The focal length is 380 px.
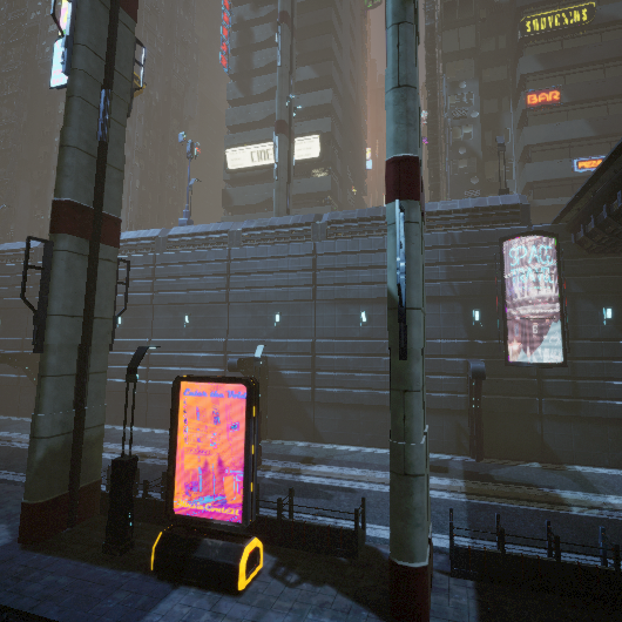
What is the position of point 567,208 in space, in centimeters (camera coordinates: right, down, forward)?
(1203, -481, 1661)

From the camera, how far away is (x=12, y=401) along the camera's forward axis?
31038mm

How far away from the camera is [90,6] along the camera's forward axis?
12.9 m

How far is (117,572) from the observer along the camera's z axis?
1019cm

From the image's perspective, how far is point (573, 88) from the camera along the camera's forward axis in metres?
26.8

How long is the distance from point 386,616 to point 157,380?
71.7 feet

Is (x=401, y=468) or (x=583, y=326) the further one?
(x=583, y=326)

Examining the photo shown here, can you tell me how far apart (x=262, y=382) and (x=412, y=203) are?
53.7 feet

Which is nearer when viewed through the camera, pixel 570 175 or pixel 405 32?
pixel 405 32

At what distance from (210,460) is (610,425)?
19285 mm

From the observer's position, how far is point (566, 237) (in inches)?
713

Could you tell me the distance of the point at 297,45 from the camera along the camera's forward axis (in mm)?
37950

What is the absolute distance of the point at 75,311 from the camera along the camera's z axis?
12499mm

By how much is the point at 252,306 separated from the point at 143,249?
10.4m

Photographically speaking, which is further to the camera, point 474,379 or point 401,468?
point 474,379

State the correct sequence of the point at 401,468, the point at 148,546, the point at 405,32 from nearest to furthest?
the point at 401,468
the point at 405,32
the point at 148,546

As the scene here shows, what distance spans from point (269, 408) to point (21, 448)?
13.2 metres

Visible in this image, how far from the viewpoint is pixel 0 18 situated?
57545 mm

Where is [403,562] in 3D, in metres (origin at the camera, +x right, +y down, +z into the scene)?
(1.95, 5.26, 7.98)

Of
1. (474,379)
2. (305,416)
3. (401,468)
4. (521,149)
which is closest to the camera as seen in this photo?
(401,468)

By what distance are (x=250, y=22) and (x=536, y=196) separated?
35.8 metres

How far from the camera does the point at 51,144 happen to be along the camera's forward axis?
2105 inches

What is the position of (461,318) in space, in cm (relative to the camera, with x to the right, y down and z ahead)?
(819, 40, 1982)
